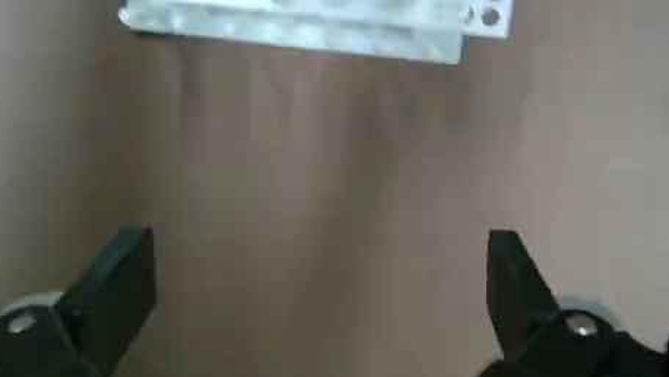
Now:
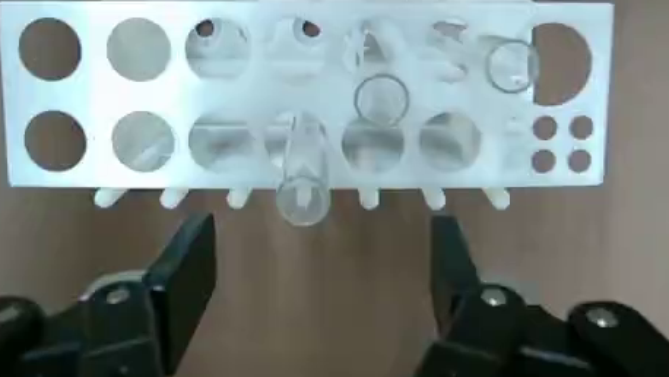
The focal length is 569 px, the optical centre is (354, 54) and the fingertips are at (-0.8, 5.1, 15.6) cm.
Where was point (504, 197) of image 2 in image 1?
[436, 49]
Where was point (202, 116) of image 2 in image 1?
out of view
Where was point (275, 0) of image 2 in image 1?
out of view
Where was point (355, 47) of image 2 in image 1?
out of view
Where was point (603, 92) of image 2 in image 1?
out of view
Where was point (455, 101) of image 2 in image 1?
out of view
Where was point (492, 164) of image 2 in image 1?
[425, 12]
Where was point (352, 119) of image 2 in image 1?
out of view
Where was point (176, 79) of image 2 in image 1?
out of view
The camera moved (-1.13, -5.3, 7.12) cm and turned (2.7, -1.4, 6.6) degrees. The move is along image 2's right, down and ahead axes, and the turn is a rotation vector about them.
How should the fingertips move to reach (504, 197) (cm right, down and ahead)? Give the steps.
Same point in image 1: (436, 49)
Lens distortion: small
Without the rotation = (436, 49) rotated by (-2.7, 1.4, -6.6) degrees = (451, 66)
Disparity in y = 66 - 197 = -131 px
Pixels from centre = 66 - 54 = 12 px
Depth = (focal length * move down - pixels from centre * move ahead) / disparity = (569 * (-5.3) - 12 * 7.12) / (-131) = (-3015.7 - 85.44) / (-131) = -3101.14 / (-131) = 23.7 cm
Right of the camera = (x - centre x) * depth / focal length = (504 - 354) * 23.7 / 569 = 6.2 cm
Down from the camera = (y - centre y) * depth / focal length = (197 - 54) * 23.7 / 569 = 6.0 cm
From the fingertips = (right, down, depth) - fingertips = (6.2, 6.0, 23.7) - (-0.8, 5.1, 15.6) = (7.0, 0.9, 8.1) cm
Between the fingers? no
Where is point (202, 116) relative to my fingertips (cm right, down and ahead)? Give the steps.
Same point in image 1: out of view, so can't triangulate
Depth by eye: about 20.6 cm
Right of the camera = (x - centre x) * depth / focal length = (202 - 354) * 20.6 / 569 = -5.5 cm
Down from the camera = (y - centre y) * depth / focal length = (116 - 54) * 20.6 / 569 = 2.2 cm
From the fingertips = (right, down, depth) - fingertips = (-5.5, 2.2, 20.6) - (-0.8, 5.1, 15.6) = (-4.7, -2.9, 5.0) cm
Between the fingers? no
